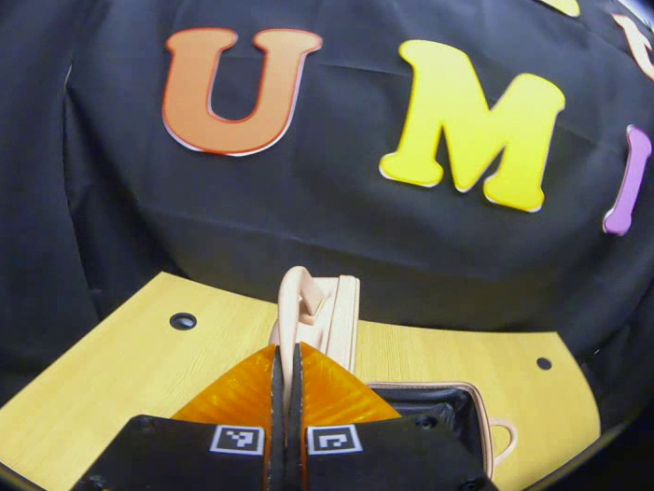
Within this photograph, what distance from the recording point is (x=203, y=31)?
0.358m

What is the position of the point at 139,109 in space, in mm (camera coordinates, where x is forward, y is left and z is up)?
(422, 353, 288)

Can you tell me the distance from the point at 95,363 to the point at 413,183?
0.628m

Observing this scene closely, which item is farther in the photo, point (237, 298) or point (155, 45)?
point (237, 298)

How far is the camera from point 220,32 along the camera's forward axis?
362 mm

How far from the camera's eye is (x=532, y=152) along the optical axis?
42.5cm

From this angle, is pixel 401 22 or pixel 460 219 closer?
pixel 401 22

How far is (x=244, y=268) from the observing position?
581 mm

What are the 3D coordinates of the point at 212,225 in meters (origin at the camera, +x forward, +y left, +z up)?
(0.541, 0.222, 0.042)

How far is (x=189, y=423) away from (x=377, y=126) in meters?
0.479

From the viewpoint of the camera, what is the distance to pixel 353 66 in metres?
0.393

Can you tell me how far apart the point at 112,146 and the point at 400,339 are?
29.42 inches

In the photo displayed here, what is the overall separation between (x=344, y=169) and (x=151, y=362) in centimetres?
48.6

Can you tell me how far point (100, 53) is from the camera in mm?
341

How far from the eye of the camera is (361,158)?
46.4 cm

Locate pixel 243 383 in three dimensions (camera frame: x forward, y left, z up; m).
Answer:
(0.103, 0.031, -0.063)

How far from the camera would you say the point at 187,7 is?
0.326 m

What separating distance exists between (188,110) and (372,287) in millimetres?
515

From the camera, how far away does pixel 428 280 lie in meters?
0.562

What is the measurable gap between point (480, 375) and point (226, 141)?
711 millimetres
